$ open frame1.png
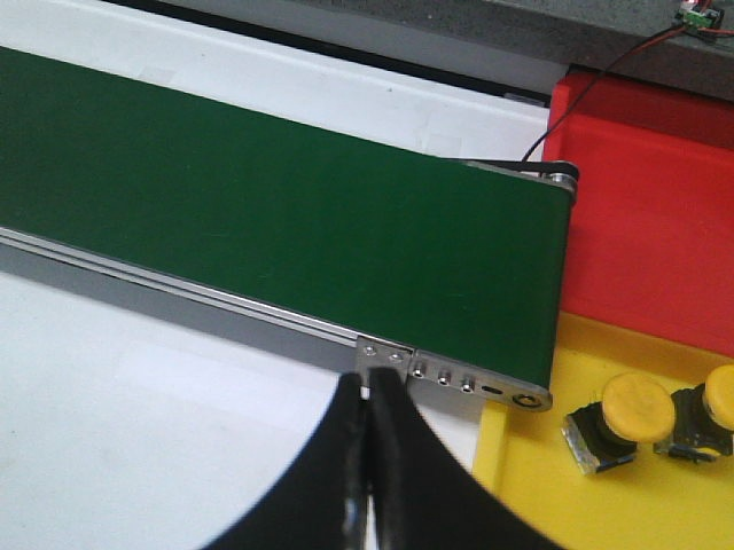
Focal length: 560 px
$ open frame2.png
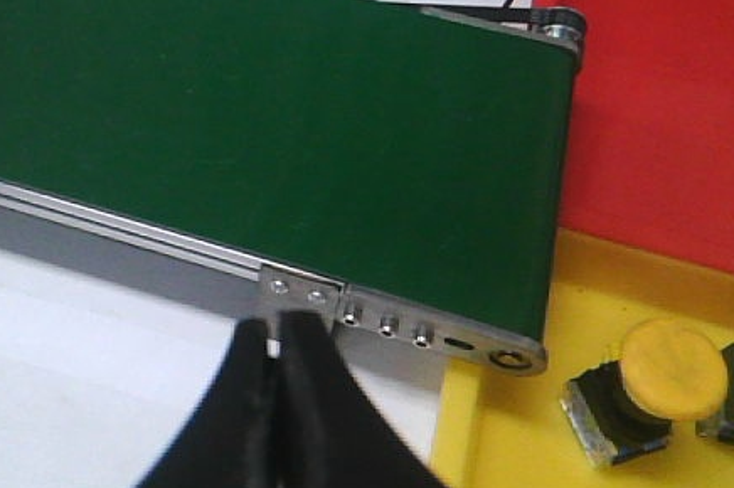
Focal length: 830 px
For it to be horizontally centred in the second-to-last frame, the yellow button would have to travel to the left.
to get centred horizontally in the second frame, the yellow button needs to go left.
